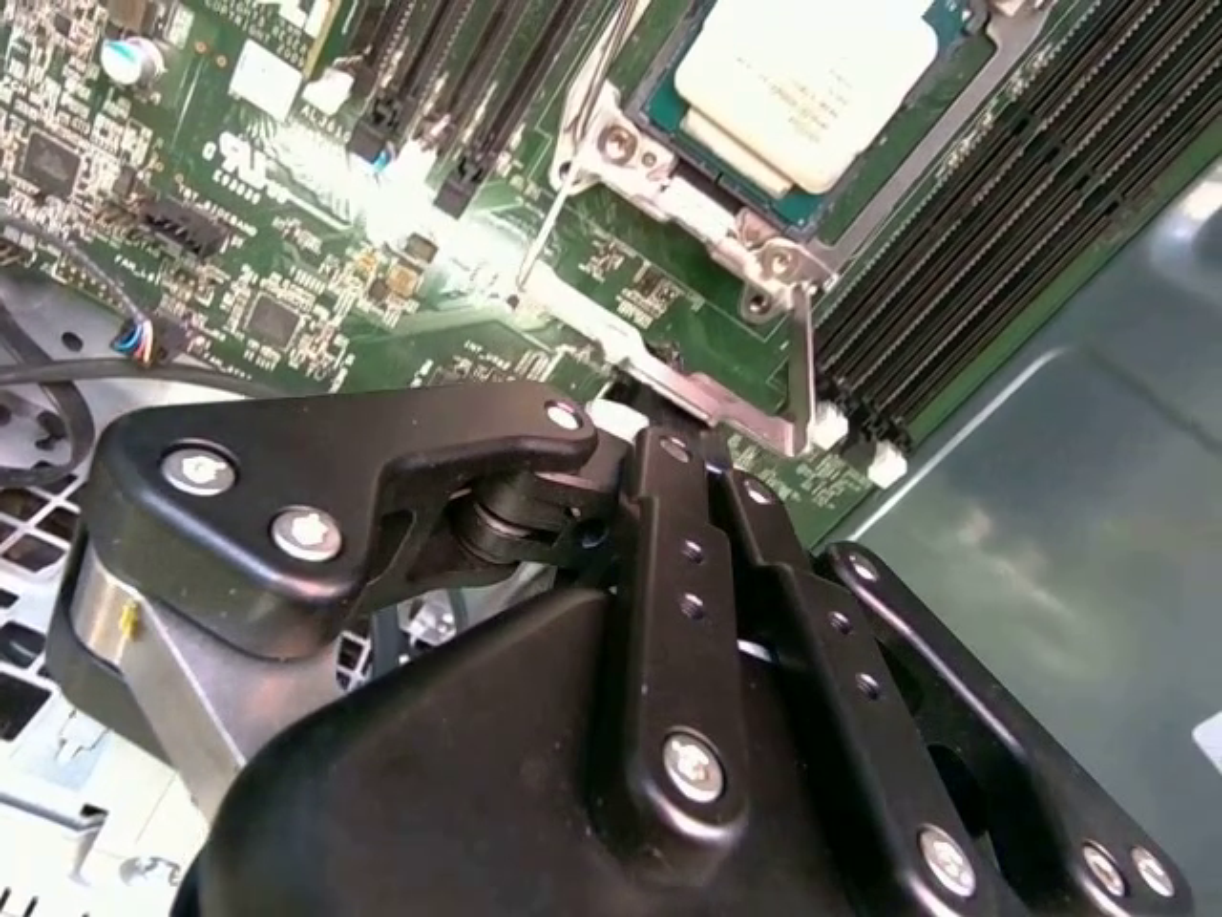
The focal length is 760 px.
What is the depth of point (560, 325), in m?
0.20
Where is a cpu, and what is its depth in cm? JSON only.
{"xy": [802, 86], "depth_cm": 15.7}
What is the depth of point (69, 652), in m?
0.08
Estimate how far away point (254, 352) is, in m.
0.20
